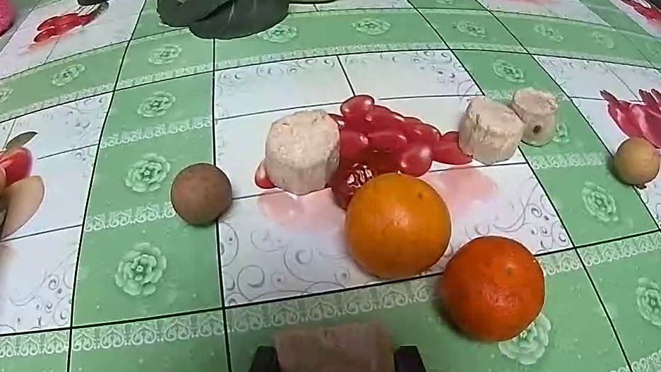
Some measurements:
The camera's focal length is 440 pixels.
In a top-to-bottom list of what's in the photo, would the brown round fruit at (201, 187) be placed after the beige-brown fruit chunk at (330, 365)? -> No
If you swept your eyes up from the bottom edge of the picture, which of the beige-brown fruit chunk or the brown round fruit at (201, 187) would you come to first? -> The beige-brown fruit chunk
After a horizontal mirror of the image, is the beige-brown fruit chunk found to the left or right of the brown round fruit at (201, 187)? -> Left
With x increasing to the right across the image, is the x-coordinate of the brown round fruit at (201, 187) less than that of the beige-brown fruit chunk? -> Yes
